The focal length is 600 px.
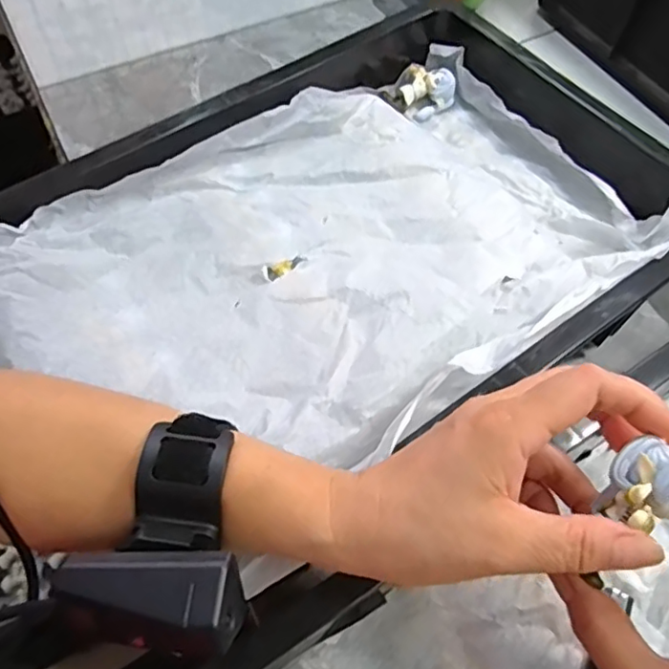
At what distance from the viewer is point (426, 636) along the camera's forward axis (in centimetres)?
31.4

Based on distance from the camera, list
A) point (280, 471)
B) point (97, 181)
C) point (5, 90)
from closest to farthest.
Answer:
point (280, 471) < point (97, 181) < point (5, 90)

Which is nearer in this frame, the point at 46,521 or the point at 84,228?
the point at 46,521

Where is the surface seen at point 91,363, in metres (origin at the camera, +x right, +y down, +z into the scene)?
(-0.145, 0.018, 0.352)

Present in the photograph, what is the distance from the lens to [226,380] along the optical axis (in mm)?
354

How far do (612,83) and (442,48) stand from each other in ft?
0.700

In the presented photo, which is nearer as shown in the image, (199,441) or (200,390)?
(199,441)

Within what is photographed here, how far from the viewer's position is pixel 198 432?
0.825ft

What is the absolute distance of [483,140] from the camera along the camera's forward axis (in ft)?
1.703

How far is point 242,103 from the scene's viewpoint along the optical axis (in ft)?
1.479

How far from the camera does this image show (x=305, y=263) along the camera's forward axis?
16.21 inches

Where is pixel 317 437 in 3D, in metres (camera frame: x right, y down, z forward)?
(-0.009, 0.055, 0.318)

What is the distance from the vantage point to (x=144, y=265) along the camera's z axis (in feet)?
1.337

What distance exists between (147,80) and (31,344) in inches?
15.57

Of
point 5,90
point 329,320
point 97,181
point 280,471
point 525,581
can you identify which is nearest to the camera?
point 280,471

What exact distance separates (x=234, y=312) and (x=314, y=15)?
440mm

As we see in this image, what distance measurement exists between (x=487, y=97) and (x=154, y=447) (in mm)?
416

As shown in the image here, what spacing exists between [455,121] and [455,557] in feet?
1.381

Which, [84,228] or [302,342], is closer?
[302,342]

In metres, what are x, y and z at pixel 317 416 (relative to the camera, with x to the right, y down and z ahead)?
(-0.010, 0.045, 0.326)

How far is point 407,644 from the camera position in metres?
0.312

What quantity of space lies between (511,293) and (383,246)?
0.301 ft

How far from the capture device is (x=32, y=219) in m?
0.406
